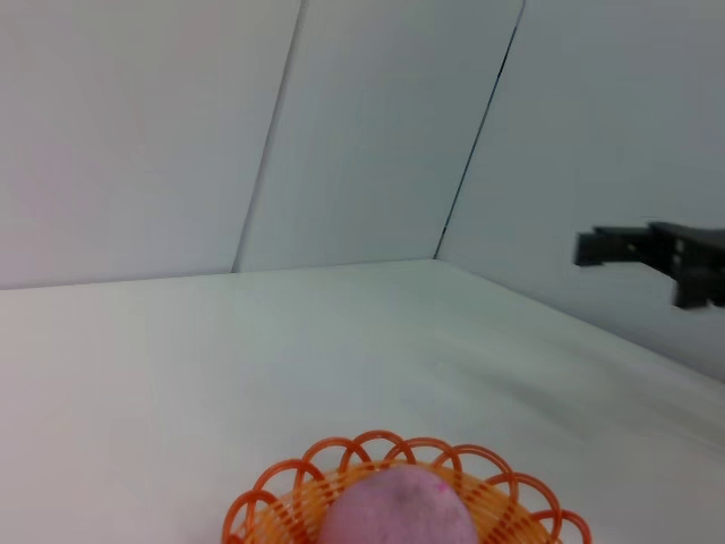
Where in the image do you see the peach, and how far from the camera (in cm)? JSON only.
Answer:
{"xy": [399, 513], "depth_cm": 25.6}

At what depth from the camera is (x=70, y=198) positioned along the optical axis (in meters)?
0.462

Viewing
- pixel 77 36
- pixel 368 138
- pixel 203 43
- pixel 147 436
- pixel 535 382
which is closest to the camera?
pixel 147 436

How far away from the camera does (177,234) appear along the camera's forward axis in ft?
1.786

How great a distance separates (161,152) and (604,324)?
0.534 m

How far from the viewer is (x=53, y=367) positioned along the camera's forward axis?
381mm

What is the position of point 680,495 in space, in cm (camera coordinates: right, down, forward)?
(20.9, 14.2, 44.8)

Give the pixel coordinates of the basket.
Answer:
(284, 493)

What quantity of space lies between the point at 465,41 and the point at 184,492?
58.2cm

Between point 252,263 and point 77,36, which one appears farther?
point 252,263

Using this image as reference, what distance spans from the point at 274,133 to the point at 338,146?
0.087m

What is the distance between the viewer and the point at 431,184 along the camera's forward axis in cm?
80.6

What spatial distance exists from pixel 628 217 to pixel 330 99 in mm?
366

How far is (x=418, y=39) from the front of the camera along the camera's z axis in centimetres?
67.4

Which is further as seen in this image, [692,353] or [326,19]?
[692,353]

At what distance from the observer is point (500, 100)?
82.8cm

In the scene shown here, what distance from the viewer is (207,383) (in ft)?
1.353

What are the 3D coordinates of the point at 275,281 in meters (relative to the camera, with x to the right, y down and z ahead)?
(-0.072, 0.006, 0.629)

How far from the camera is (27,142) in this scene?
0.425 m
